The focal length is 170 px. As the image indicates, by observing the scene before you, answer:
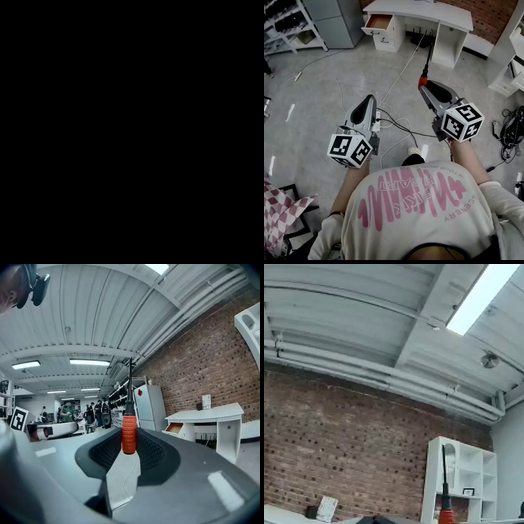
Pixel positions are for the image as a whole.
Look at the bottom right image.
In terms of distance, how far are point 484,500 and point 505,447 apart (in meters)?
0.968

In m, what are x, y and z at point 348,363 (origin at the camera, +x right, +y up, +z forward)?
(-0.582, 0.407, 2.141)

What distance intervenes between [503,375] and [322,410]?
2583mm

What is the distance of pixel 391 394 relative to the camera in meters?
2.457

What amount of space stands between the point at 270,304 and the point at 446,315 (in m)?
2.113

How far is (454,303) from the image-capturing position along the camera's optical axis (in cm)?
170.8

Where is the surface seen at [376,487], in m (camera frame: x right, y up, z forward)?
(-0.177, -1.063, 1.693)

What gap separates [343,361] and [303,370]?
0.709m

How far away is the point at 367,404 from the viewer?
2.239 metres

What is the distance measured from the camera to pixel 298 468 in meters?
1.514

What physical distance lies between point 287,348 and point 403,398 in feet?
5.547

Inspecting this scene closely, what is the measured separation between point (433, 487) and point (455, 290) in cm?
205.7

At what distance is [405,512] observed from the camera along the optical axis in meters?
1.641

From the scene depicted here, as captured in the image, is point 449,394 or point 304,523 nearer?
point 304,523

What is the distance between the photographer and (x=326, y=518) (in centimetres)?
123.1

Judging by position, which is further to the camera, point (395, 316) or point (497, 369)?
point (497, 369)

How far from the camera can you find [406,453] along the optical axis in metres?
2.050

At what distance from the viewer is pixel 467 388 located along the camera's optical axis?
2736 mm

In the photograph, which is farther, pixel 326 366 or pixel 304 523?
pixel 326 366

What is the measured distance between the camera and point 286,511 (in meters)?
1.192

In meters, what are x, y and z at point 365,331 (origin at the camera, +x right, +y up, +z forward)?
(-0.340, 0.803, 2.121)

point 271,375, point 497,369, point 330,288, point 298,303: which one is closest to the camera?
point 330,288

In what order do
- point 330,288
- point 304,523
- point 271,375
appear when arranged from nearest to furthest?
point 304,523
point 330,288
point 271,375
